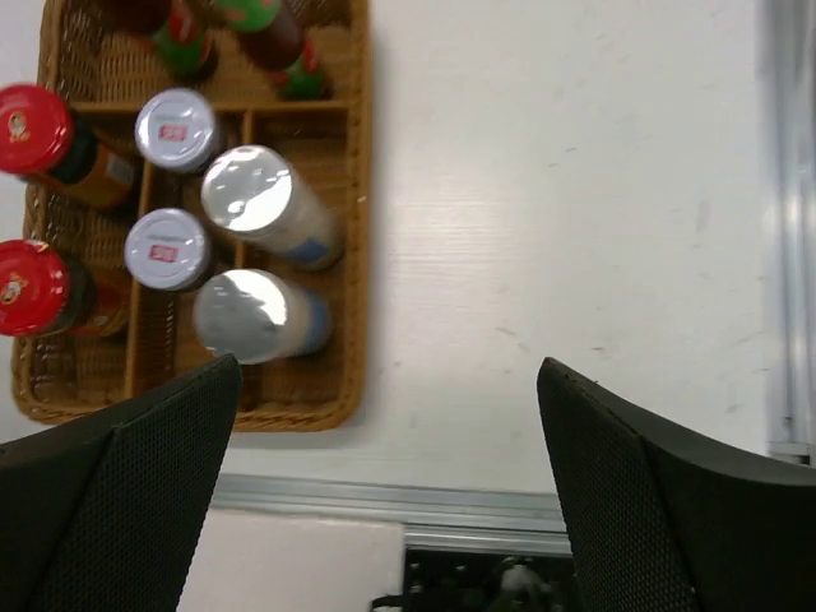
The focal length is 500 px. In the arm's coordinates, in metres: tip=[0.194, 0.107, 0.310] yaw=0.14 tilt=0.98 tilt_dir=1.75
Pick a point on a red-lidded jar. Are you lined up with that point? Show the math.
Red-lidded jar: pixel (52, 149)
Spot straight below the gripper: (423, 363)
Gap right in the picture ≈ -0.251 m
Gap up in the picture ≈ 0.144 m
Picture right, in the arm's axes = (cos(yaw), sin(yaw)) = (cos(0.14), sin(0.14)) = (0.990, 0.140)
Picture up, in the arm's axes = (-sin(yaw), cos(yaw)) = (-0.140, 0.990)
Move = gap right × picture right + gap up × picture up = -0.251 × (0.990, 0.140) + 0.144 × (-0.140, 0.990) = (-0.269, 0.107) m
Goal = tip + move = (0.194, 0.107) + (-0.269, 0.107) = (-0.075, 0.214) m
Distance to move = √((-0.269)² + 0.107²) = 0.289 m
Lined up (within 0.02 m)? 0.289 ≥ 0.02, so no
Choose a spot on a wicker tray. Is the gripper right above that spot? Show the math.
Wicker tray: pixel (66, 376)
Spot straight below the gripper: (423, 363)
Gap right in the picture ≈ -0.322 m
Gap up in the picture ≈ -0.016 m
Picture right, in the arm's axes = (cos(yaw), sin(yaw)) = (cos(0.14), sin(0.14)) = (0.990, 0.140)
Picture up, in the arm's axes = (-sin(yaw), cos(yaw)) = (-0.140, 0.990)
Move = gap right × picture right + gap up × picture up = -0.322 × (0.990, 0.140) + (-0.016) × (-0.140, 0.990) = (-0.317, -0.061) m
Goal = tip + move = (0.194, 0.107) + (-0.317, -0.061) = (-0.123, 0.046) m
Distance to move = √((-0.317)² + (-0.061)²) = 0.323 m
Lined up (within 0.02 m)? 0.323 ≥ 0.02, so no
